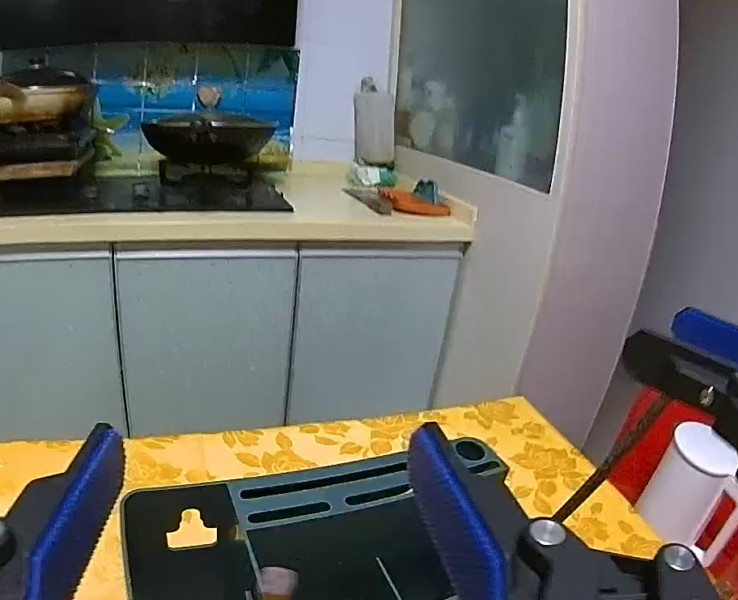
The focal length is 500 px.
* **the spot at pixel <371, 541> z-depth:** 9.8 in.
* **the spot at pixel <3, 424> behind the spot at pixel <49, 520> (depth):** 32.2 in.
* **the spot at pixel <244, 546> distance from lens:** 7.9 in.
